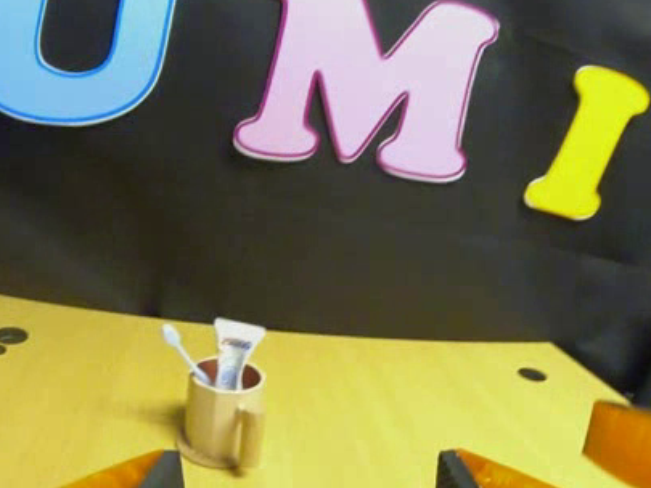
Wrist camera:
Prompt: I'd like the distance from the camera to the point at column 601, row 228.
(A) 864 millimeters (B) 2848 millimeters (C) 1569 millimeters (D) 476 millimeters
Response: A

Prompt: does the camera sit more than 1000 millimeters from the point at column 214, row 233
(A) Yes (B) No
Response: B

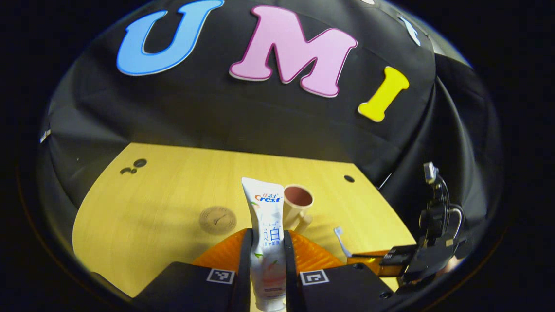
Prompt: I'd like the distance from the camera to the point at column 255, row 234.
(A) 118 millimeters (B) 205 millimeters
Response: A

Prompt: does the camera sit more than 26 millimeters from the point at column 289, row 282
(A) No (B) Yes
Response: B

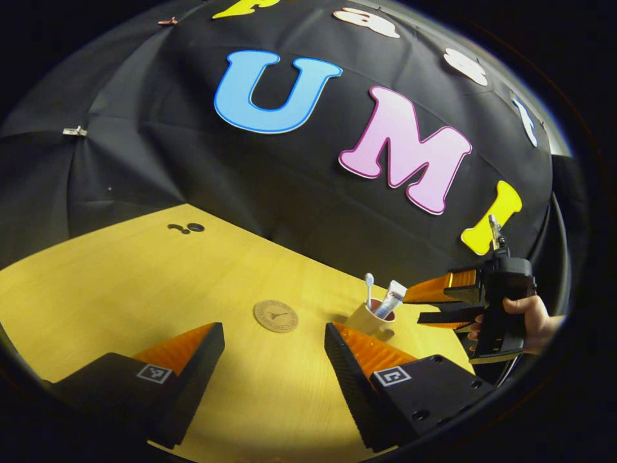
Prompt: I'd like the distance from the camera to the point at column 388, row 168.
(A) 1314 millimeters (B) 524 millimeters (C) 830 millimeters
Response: B

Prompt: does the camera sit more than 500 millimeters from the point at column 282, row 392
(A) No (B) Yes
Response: A

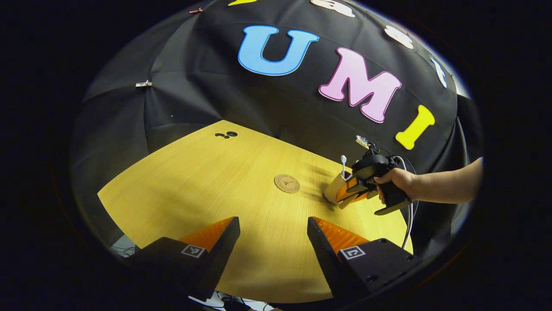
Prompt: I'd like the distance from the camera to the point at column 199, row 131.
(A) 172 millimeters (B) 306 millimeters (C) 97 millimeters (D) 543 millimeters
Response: D

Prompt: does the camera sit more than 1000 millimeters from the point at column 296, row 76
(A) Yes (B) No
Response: B

